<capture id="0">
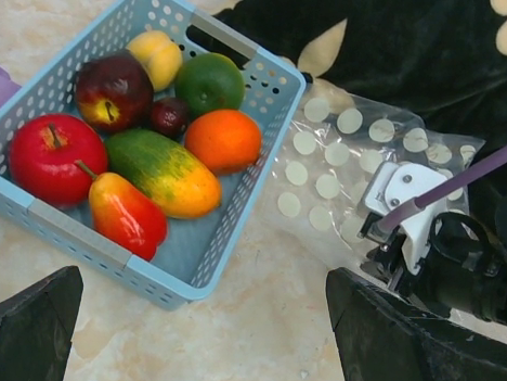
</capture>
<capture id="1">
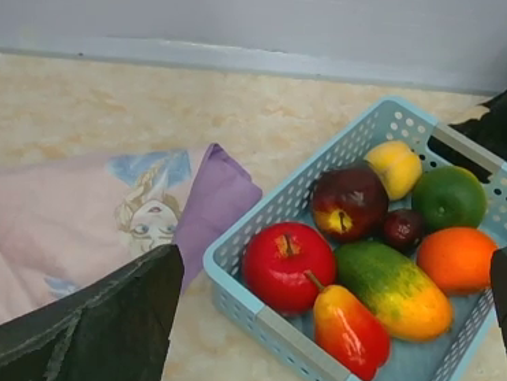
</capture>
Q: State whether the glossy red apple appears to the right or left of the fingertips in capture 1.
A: right
